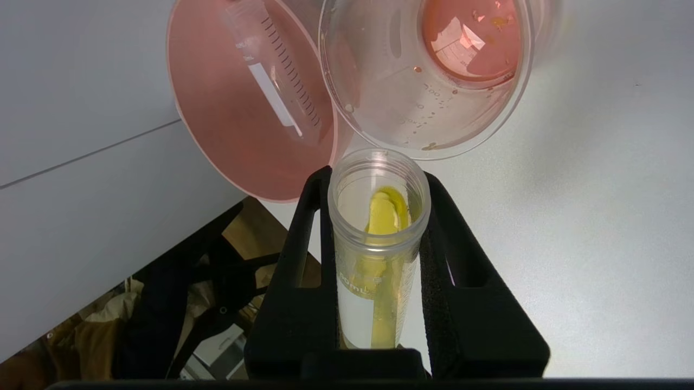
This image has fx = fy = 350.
Estimate how far from the lens the spot at <464, 82> is.
=> 22.0 cm
Who's farther from the camera here, the spot at <96, 242> or the spot at <638, 316>?
=> The spot at <96, 242>
Need depth of the spot at <543, 268> from the camera.
=> 25.6 cm
Is the spot at <24, 173> nearer the camera than the spot at <686, 183> is?
=> No
depth from camera for the spot at <569, 184>
=> 21.9 cm
